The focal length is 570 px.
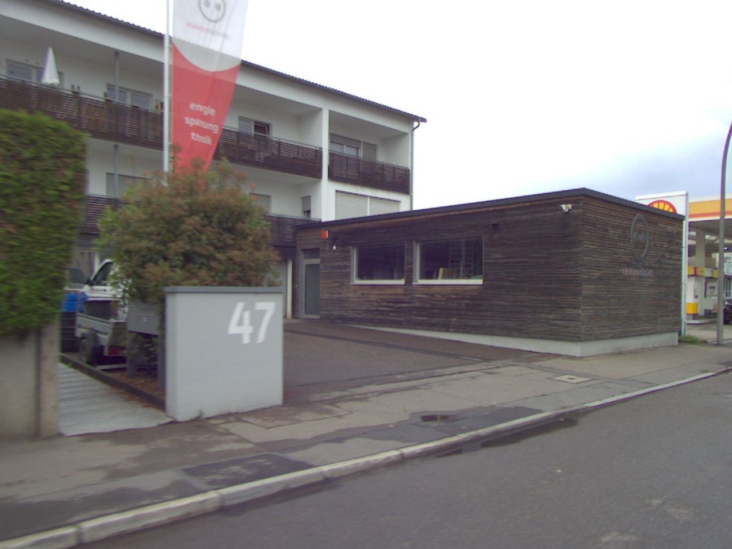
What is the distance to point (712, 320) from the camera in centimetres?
2960

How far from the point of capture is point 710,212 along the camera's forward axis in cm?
2663

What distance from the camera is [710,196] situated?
26675 millimetres

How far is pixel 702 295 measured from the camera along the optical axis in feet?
99.2

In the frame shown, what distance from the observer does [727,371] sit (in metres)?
11.8

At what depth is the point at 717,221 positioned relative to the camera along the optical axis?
2946cm

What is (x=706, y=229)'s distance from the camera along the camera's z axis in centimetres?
3198

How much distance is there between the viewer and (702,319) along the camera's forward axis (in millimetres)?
29685

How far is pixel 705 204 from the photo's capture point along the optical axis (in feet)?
87.9
